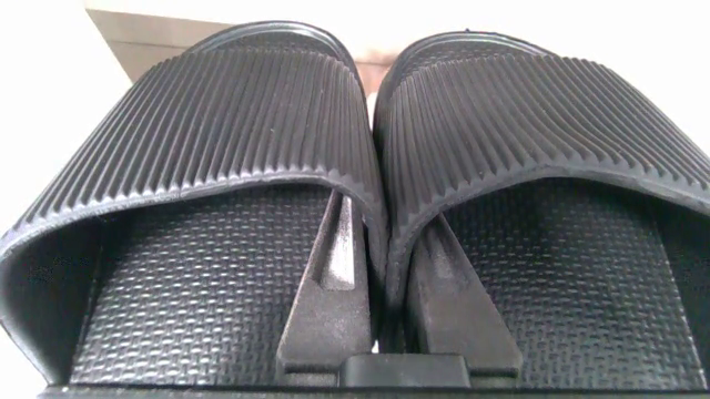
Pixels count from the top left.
camera-to-pixel (496, 253) distance = 14.5cm
